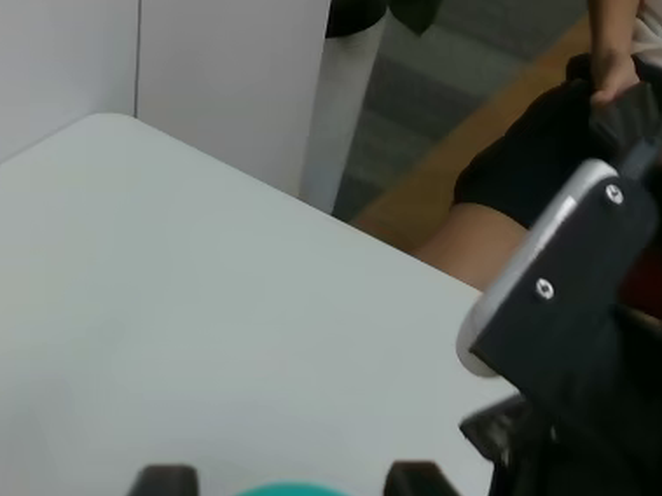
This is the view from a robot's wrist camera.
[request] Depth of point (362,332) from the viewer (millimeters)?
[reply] I'd estimate 626 mm.
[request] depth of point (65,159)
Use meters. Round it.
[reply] It's 0.71 m away.
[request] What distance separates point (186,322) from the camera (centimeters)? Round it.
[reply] Around 61 cm.
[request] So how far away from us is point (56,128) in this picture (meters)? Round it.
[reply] It's roughly 0.73 m from the lens.
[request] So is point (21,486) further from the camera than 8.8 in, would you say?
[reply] yes
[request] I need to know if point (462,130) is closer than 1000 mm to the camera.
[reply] no
